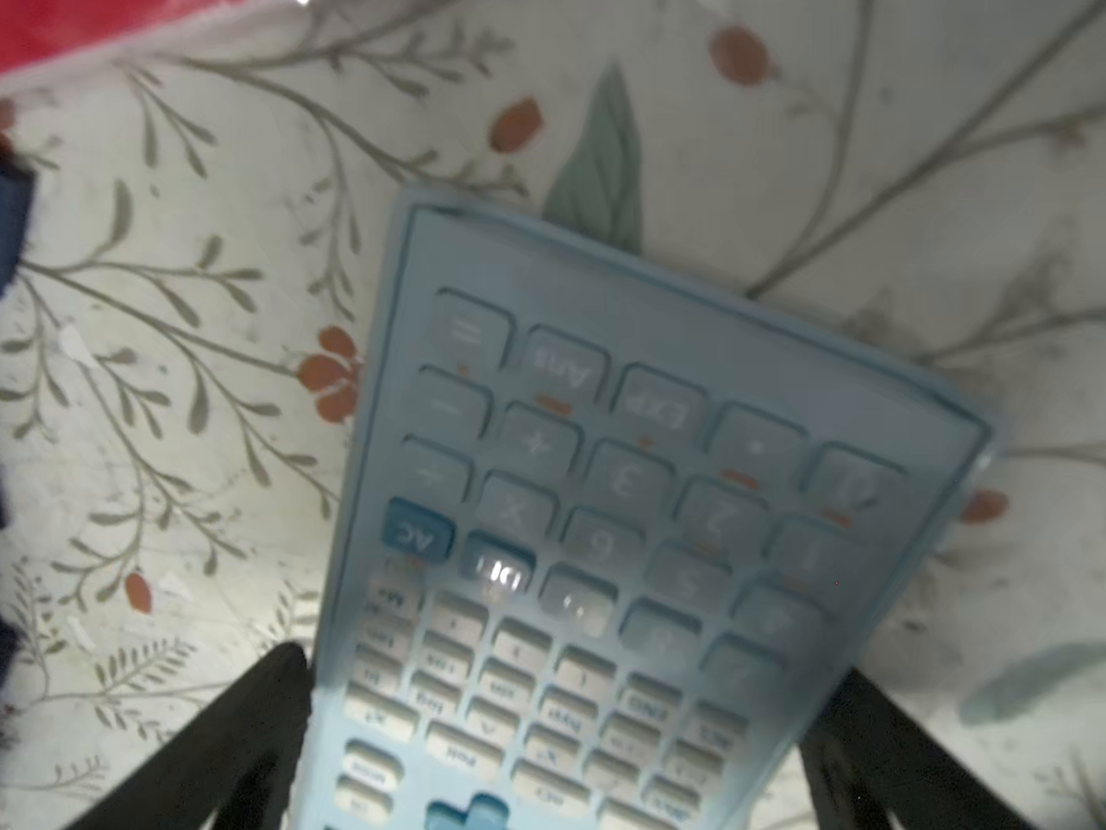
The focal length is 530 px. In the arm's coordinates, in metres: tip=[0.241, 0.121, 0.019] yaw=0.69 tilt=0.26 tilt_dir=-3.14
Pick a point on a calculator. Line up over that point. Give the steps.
Calculator: at (653, 496)
Going straight down, the gripper lands at: (550, 673)
Offset right in the picture ~ 0.016 m
Offset up in the picture ~ 0.038 m
Picture right, in the arm's axes = (cos(yaw), sin(yaw)) = (cos(0.69), sin(0.69)) = (0.771, 0.637)
Picture up, in the arm's axes = (-sin(yaw), cos(yaw)) = (-0.637, 0.771)
Move = offset right * picture right + offset up * picture up = 0.016 * (0.771, 0.637) + 0.038 * (-0.637, 0.771) = (-0.012, 0.039) m
Goal = tip + move = (0.241, 0.121) + (-0.012, 0.039) = (0.229, 0.160) m
Distance to move = sqrt((-0.012)**2 + 0.039**2) = 0.041 m
Lined up already (within 0.02 m)? 0.041 >= 0.02, so no
